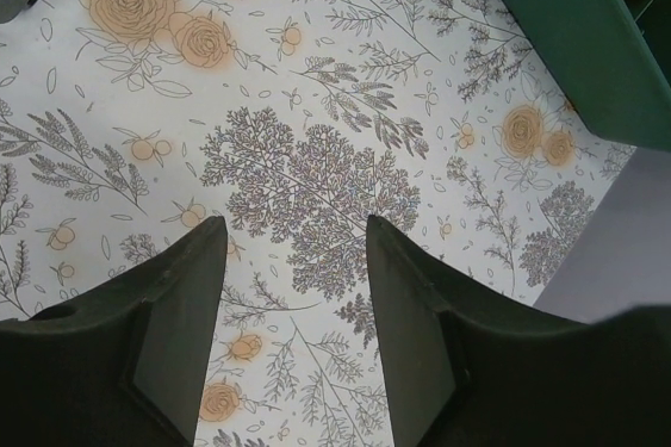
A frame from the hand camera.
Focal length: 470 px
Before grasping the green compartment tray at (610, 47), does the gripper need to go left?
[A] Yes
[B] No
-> B
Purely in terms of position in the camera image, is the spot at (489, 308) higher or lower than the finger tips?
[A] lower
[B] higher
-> A
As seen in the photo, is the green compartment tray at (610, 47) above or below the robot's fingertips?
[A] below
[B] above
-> B
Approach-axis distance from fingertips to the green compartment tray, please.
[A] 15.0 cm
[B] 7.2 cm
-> A
